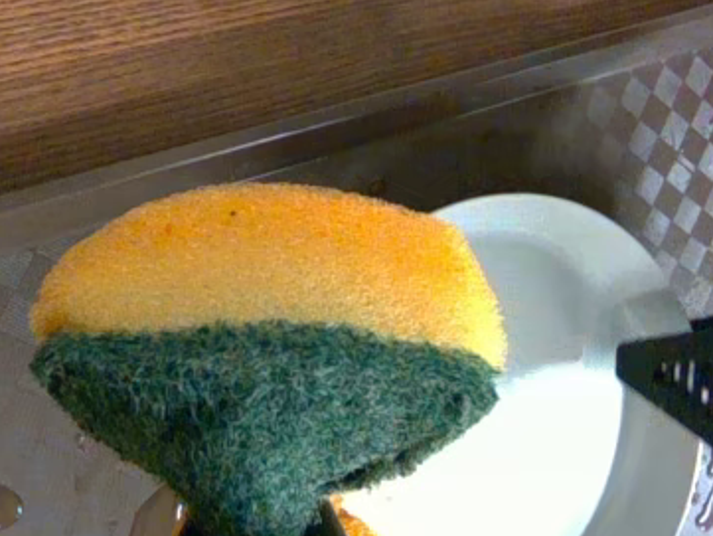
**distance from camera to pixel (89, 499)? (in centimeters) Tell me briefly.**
Approximately 19.0 cm.

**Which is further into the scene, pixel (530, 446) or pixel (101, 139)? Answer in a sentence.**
Pixel (530, 446), it's more distant.

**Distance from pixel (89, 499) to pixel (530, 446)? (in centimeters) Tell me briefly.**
About 17.0 cm apart.

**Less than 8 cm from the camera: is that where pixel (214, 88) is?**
No

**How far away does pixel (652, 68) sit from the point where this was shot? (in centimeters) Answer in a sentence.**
It's about 27.7 cm away.

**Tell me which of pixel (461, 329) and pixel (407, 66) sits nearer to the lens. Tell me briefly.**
Pixel (461, 329), by the look of it.

